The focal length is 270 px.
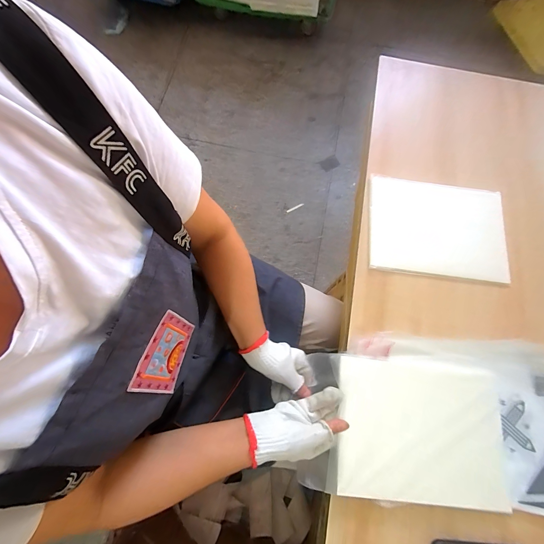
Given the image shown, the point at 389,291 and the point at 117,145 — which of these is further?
the point at 389,291

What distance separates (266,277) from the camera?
548 mm

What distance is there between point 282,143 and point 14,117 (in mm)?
1496

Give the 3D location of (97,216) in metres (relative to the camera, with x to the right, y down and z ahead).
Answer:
(-0.125, -0.040, 0.196)

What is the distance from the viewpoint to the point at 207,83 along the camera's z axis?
1.683 meters

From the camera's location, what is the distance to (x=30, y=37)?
0.148 m

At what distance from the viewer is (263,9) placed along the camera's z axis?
155.5 centimetres

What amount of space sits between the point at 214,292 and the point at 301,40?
194.6 centimetres

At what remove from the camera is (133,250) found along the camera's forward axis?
231 millimetres

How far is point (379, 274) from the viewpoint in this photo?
0.499m

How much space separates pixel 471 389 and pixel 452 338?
0.082 m

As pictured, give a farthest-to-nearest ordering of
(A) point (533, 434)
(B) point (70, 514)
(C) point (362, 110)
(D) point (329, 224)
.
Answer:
(C) point (362, 110) → (D) point (329, 224) → (A) point (533, 434) → (B) point (70, 514)

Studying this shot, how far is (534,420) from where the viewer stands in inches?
16.84

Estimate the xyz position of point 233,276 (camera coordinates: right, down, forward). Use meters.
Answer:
(-0.058, 0.007, 0.411)

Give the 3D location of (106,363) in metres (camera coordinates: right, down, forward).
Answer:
(-0.136, 0.075, 0.224)

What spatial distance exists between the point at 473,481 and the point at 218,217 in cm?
53.0

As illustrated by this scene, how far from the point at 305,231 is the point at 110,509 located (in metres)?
1.264

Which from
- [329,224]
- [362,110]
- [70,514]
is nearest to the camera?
[70,514]

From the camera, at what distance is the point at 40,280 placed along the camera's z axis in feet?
0.541

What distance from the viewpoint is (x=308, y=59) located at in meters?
1.681

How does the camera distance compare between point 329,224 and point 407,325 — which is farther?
point 329,224

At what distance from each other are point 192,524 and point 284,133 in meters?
1.743

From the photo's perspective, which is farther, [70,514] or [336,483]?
[336,483]
